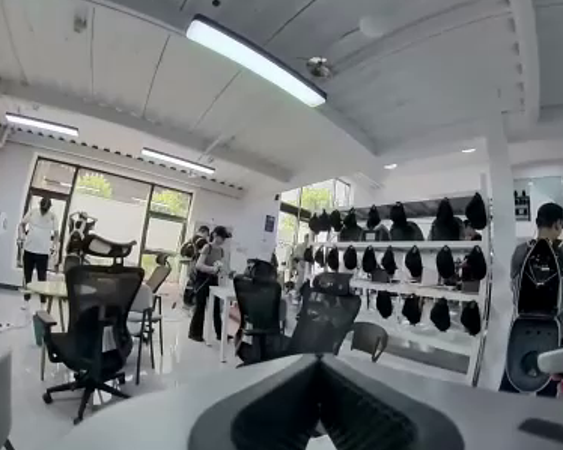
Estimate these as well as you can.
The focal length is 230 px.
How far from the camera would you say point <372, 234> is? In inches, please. Roughly 90.3 in
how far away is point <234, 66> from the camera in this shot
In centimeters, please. Roughly 192.8 cm
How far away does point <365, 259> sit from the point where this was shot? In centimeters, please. Roughly 205.9 cm
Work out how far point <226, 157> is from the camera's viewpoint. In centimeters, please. Roughly 352.9 cm
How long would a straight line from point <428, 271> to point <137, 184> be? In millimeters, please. Roughly 4734 mm
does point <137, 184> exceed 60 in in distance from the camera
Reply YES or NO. YES
